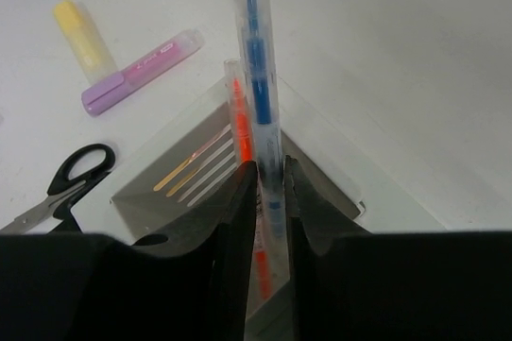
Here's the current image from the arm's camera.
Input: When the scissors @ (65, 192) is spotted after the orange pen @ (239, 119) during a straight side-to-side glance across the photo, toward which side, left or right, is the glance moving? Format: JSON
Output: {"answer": "left"}
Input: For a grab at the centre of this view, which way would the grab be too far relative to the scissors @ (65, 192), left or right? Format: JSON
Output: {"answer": "right"}
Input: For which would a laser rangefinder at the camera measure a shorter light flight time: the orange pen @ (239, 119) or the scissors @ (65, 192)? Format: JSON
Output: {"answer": "the orange pen"}
